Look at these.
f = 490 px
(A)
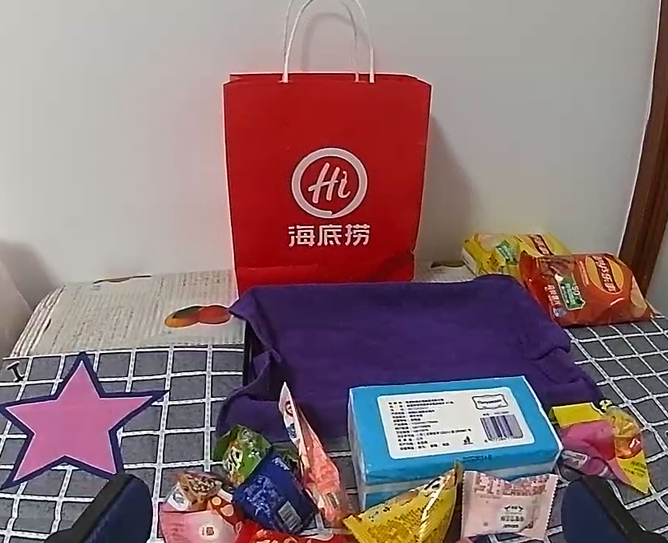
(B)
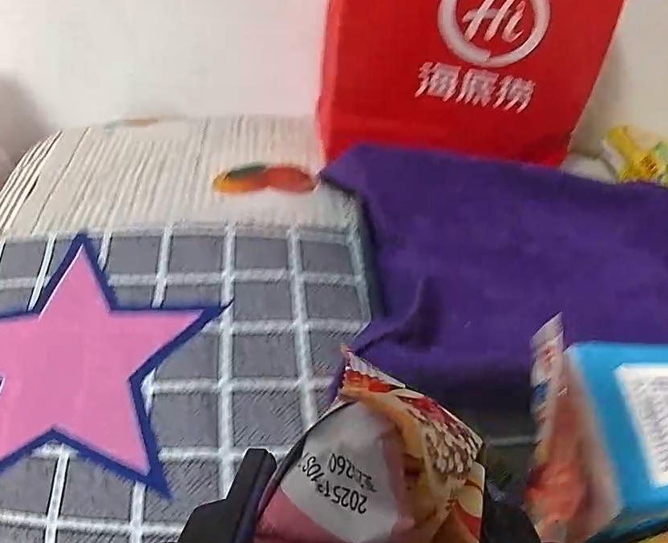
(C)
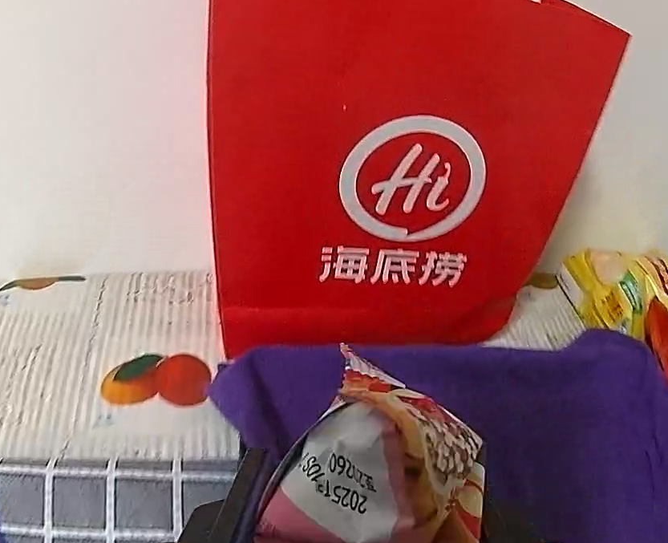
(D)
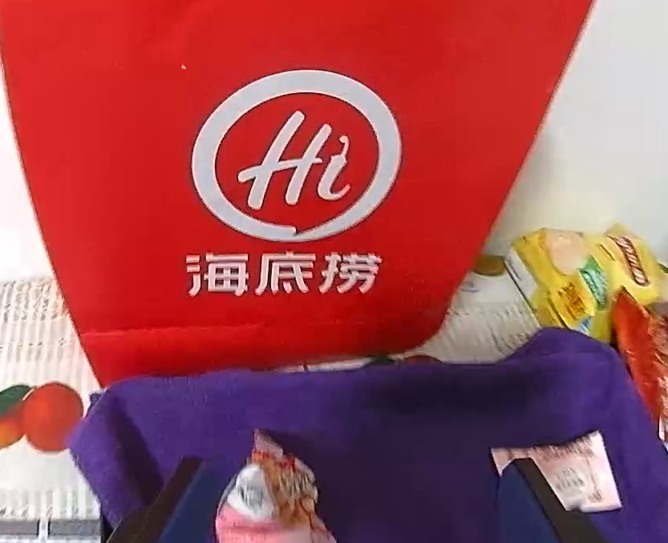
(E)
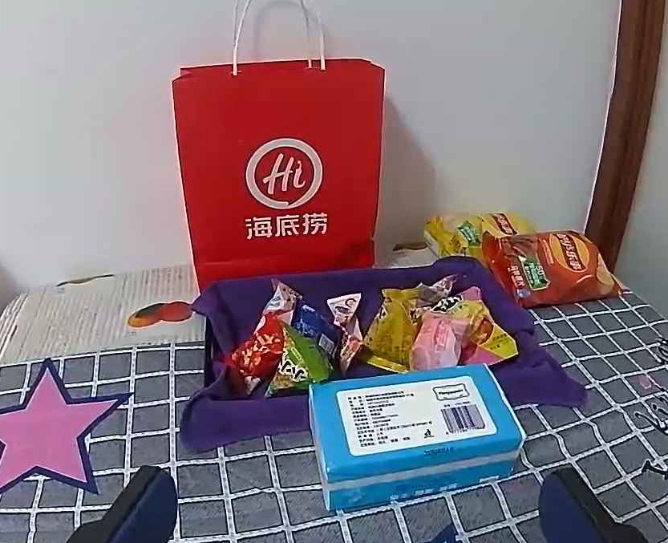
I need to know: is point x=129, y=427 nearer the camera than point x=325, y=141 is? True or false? True
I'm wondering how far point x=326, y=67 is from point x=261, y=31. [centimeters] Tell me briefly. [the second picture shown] Just about 8.4 centimetres.
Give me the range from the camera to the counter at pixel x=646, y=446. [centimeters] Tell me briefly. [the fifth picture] It's about 37.9 centimetres away.
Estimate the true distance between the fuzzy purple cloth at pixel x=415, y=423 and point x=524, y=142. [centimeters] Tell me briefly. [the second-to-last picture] Straight line: 17.0 centimetres.
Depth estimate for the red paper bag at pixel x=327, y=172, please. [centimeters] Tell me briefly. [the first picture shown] The camera is 54.1 centimetres from the red paper bag at pixel x=327, y=172.
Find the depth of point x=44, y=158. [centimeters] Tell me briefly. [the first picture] Maybe 57.7 centimetres.
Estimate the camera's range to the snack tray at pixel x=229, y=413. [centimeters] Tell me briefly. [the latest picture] About 39.1 centimetres.
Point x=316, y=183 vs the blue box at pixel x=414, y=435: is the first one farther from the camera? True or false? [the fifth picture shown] True
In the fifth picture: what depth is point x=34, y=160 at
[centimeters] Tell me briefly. Roughly 55.6 centimetres.
